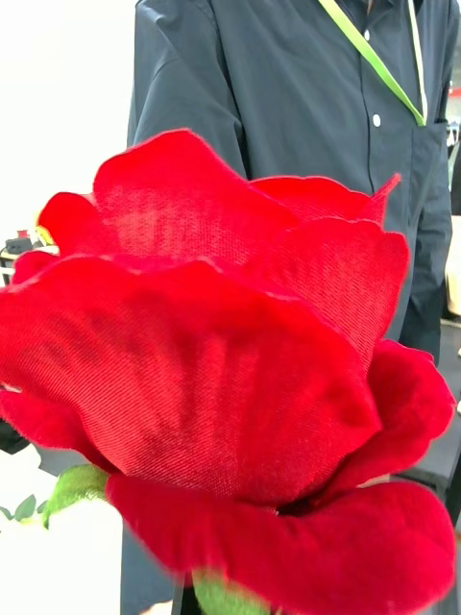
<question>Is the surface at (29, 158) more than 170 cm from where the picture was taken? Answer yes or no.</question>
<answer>yes</answer>
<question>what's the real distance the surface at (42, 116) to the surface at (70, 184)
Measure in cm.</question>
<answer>About 42.9 cm.</answer>
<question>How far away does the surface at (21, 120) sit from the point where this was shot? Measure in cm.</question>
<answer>Close to 220.0 cm.</answer>
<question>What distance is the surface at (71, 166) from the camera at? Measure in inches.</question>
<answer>99.6 in from the camera.</answer>
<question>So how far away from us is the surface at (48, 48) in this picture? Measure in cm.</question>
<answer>Somewhere near 223.6 cm.</answer>
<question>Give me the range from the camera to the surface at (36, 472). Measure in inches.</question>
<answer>It's about 27.0 in away.</answer>
